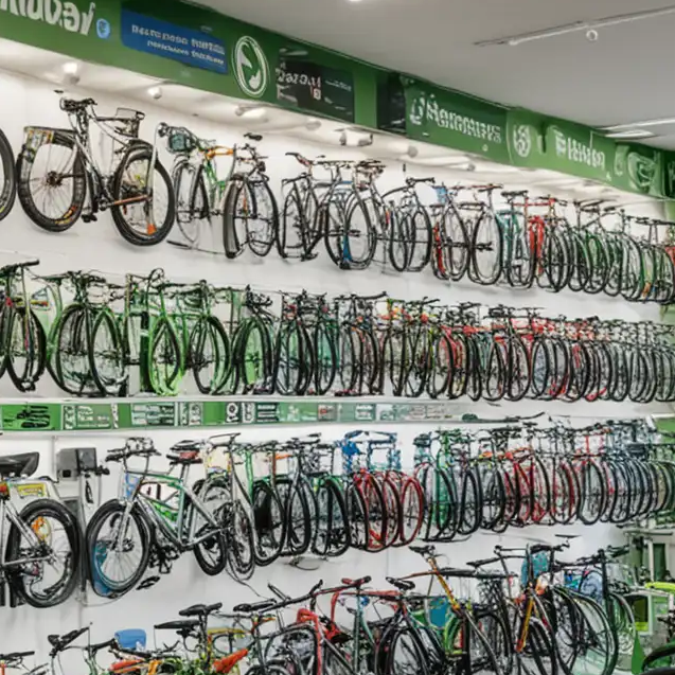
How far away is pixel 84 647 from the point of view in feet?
20.7

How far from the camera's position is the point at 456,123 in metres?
9.68

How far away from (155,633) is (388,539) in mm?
2019

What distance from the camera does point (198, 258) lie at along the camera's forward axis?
775 cm

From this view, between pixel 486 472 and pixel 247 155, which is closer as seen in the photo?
pixel 247 155

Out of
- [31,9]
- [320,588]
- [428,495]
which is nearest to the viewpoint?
[31,9]

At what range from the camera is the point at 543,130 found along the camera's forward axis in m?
10.7

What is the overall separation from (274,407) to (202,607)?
5.04 ft

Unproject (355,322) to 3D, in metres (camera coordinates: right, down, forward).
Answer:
(0.11, -0.09, 8.63)

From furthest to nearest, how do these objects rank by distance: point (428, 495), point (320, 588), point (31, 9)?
point (428, 495), point (320, 588), point (31, 9)

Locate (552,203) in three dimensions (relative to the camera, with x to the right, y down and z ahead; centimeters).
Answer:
(166, -103, 1068)

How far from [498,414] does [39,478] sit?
469 cm

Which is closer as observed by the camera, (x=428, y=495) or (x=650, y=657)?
(x=650, y=657)

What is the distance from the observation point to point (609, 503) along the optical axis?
35.7 ft

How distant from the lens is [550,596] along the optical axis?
368 inches

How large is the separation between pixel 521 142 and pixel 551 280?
1103mm

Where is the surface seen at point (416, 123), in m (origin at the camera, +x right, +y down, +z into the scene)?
(0.53, -1.46, 9.27)

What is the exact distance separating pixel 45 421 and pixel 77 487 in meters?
0.61

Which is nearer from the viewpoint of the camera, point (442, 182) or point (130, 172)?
point (130, 172)

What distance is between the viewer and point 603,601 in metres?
9.84

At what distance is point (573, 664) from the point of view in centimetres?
961

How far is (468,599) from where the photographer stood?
9577 millimetres

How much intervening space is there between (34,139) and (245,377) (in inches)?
76.5
